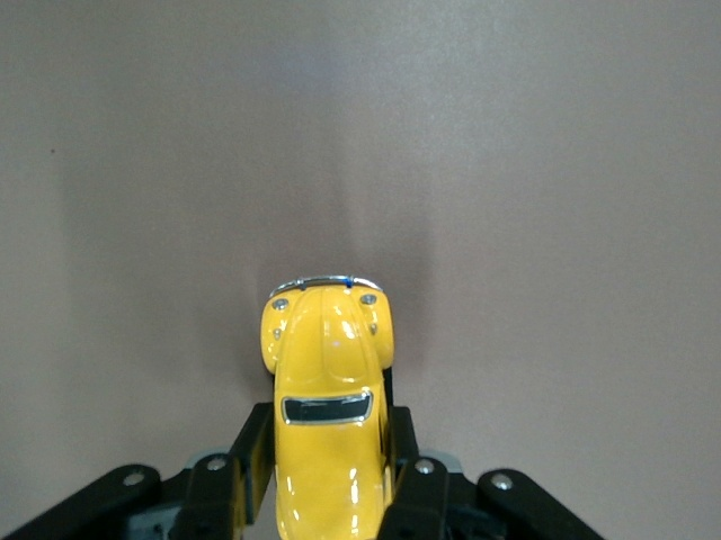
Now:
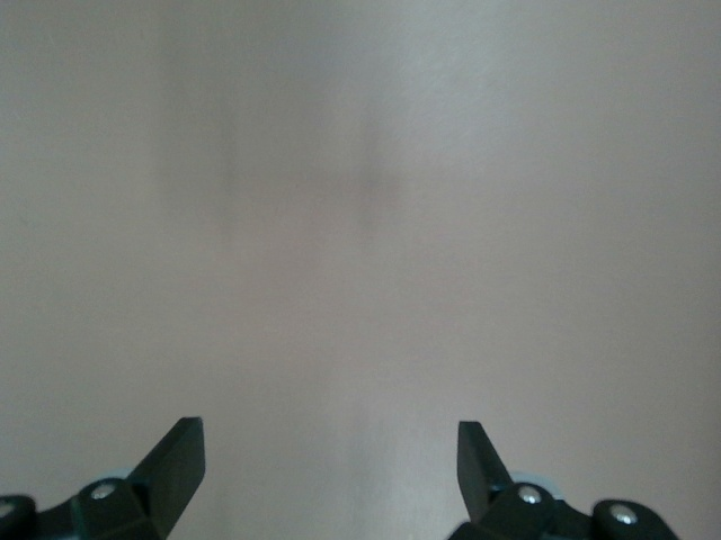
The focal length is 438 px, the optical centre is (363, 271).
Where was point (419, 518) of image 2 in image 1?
out of view
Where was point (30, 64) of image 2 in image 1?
out of view
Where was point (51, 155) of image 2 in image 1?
out of view
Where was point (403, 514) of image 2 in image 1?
out of view
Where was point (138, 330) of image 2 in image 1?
out of view
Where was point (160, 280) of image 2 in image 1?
out of view
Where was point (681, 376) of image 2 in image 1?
out of view
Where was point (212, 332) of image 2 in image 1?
out of view
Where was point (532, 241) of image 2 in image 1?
out of view
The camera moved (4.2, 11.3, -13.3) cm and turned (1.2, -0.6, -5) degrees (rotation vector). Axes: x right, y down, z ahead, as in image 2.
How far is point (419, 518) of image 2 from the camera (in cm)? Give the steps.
In image 1: out of view, so can't triangulate
Depth ≈ 31.5 cm
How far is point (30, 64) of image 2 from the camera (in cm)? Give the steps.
In image 1: out of view, so can't triangulate
Depth ≈ 30.2 cm
